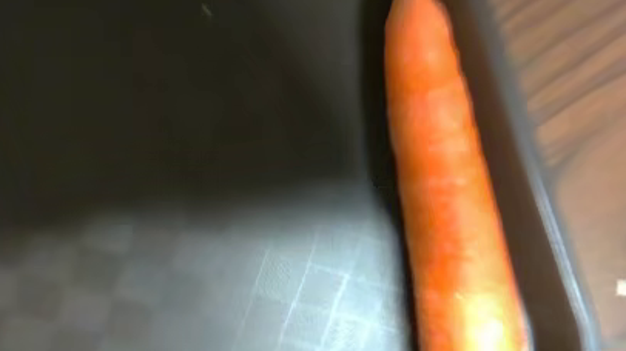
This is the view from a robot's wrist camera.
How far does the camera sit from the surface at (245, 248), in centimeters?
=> 14.3 cm
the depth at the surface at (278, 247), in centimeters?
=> 14.4 cm
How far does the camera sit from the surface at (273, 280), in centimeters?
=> 14.5 cm
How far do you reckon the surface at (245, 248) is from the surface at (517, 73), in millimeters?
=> 95 mm
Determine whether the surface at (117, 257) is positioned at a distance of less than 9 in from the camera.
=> Yes
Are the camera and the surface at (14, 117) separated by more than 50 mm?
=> Yes
